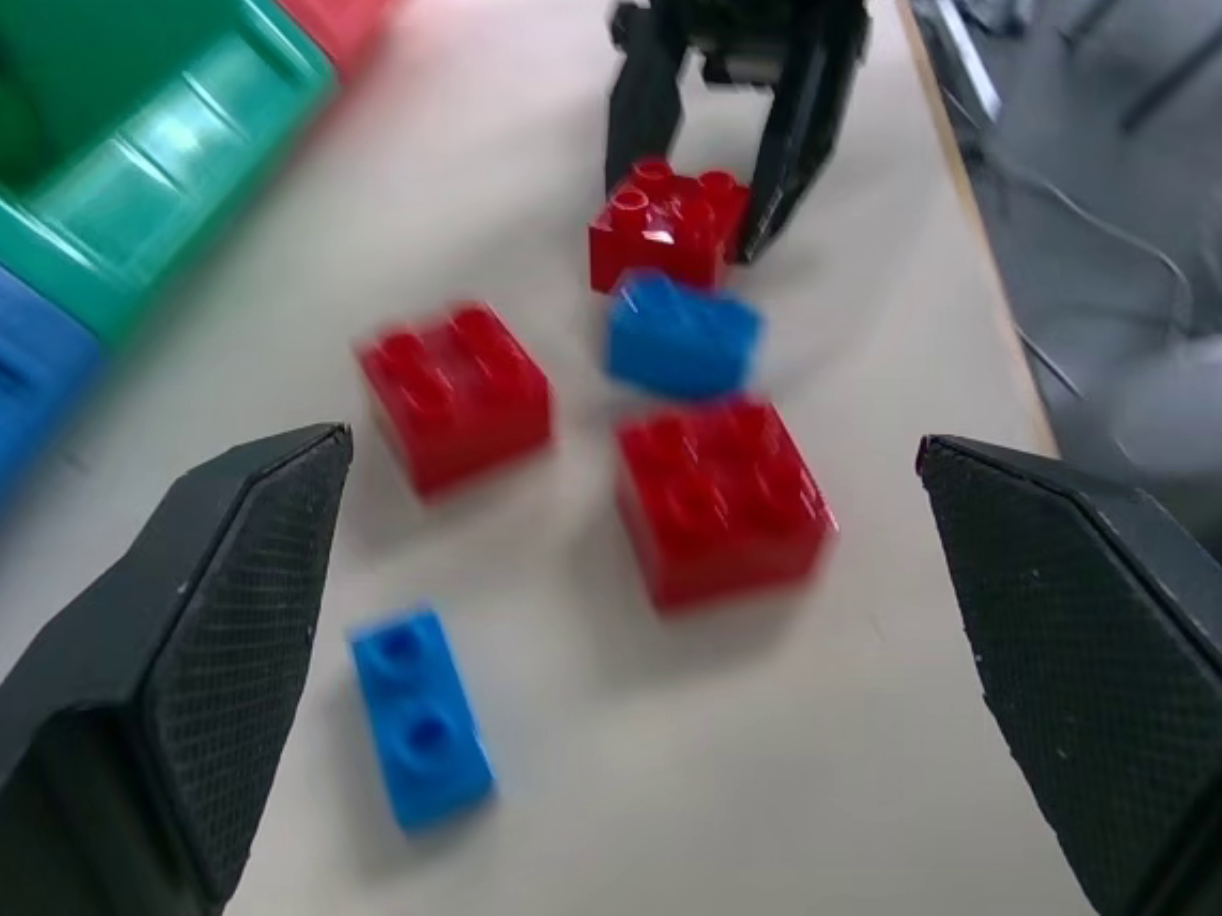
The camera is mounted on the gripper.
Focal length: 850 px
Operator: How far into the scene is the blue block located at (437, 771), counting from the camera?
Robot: Close to 13 cm.
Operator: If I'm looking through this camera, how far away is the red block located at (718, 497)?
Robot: Looks like 16 cm.
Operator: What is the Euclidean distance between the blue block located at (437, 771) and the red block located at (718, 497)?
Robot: It comes to 7 cm.
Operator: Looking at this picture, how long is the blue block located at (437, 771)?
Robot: It comes to about 3 cm.
